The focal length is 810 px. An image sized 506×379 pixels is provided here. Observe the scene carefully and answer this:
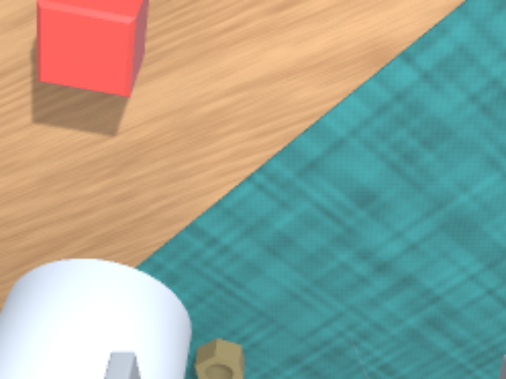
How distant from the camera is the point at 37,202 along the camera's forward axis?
12.24 inches

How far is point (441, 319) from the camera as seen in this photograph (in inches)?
13.22

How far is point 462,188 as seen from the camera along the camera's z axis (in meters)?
0.291

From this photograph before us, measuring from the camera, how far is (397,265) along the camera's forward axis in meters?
0.318

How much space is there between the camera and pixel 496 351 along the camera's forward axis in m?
0.347

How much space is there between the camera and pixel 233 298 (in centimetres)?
33.6

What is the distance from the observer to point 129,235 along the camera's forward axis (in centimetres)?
31.9

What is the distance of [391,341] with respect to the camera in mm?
347
